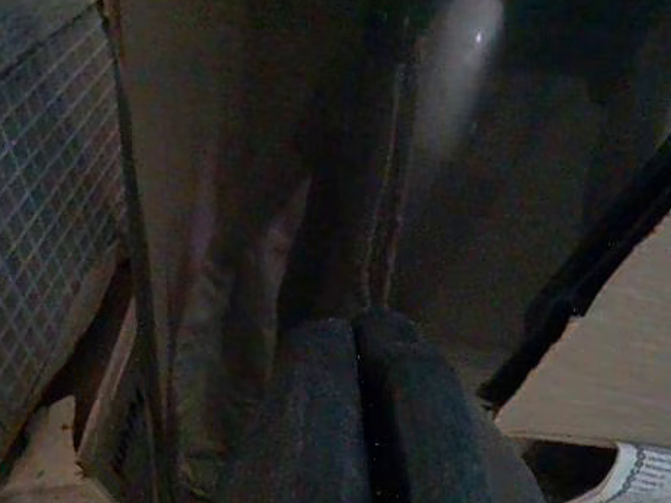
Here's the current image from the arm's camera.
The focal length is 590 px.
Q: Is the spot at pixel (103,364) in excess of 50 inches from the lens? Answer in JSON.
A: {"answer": false}
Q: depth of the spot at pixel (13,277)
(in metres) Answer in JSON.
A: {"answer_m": 0.518}
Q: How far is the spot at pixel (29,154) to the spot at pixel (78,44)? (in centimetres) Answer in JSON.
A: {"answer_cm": 15.8}
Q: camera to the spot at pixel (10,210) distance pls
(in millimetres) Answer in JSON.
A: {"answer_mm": 512}
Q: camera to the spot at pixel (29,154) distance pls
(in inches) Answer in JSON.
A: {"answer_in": 21.3}
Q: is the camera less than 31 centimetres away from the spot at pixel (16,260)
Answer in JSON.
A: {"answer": false}
